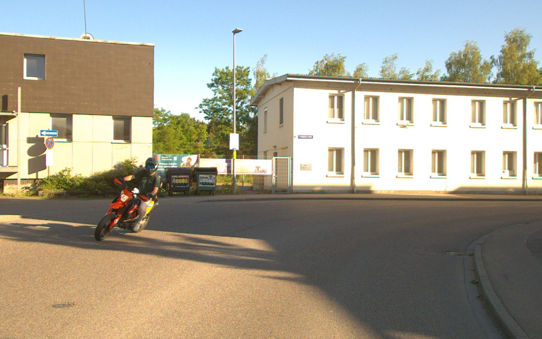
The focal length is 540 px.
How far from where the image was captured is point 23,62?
2638 cm

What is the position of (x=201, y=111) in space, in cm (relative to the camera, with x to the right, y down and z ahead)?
(-866, -695, 6675)

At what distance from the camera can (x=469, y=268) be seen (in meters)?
9.31

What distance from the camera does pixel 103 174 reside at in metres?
26.9

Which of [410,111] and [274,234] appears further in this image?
[410,111]

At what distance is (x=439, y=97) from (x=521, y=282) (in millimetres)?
26718

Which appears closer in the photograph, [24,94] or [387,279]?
[387,279]

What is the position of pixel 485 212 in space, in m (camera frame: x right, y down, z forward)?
(8.81, 1.70, 22.24)

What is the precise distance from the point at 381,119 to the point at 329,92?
3640 millimetres

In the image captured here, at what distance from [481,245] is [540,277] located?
150 inches

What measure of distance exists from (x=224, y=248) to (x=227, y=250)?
0.23 m

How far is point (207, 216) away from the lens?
54.9 ft

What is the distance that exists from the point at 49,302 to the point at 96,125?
22.8 metres

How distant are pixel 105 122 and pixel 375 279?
22.5 meters

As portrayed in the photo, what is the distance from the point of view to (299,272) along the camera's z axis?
8.39 metres

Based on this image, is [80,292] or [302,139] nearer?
[80,292]

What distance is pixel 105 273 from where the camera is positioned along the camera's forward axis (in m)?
7.66

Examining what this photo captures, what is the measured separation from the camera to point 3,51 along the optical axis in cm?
2613

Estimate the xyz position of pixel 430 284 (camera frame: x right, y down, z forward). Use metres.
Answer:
(2.32, 1.59, 7.85)

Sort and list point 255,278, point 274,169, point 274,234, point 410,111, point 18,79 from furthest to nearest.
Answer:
point 410,111 > point 274,169 > point 18,79 > point 274,234 > point 255,278

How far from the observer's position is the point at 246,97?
63.8m

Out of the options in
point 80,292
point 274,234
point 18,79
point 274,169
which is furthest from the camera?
point 274,169

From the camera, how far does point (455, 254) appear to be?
11.2 m
